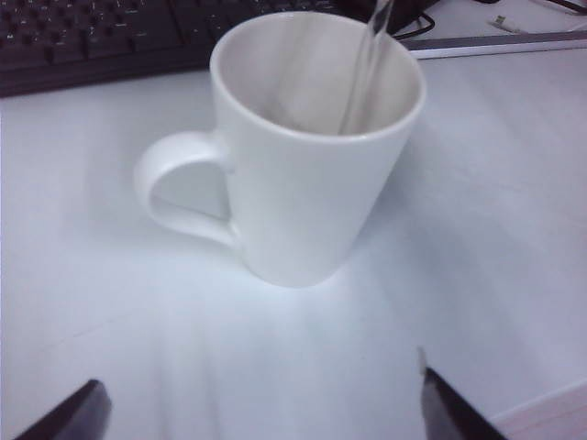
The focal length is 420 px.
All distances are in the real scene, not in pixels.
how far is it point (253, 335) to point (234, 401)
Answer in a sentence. distance from point (253, 335) to point (234, 401) is roughly 3.3 cm
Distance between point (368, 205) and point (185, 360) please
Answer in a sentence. The straight-line distance between point (368, 205) and point (185, 360) is 12.0 cm.
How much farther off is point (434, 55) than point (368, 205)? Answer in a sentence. The depth gap between point (368, 205) and the farther point (434, 55) is 20.5 cm.
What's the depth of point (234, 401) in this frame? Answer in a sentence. The distance from the camera to point (234, 401) is 20.2 cm.
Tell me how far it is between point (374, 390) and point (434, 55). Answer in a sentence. The distance from point (374, 390) to point (434, 55) is 32.0 cm.
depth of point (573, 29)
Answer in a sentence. The photo places point (573, 29) at a depth of 46.3 cm.
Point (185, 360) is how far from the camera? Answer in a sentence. From where the picture was taken, point (185, 360) is about 21.1 cm away.
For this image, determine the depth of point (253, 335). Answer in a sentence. Point (253, 335) is at a depth of 22.2 cm.
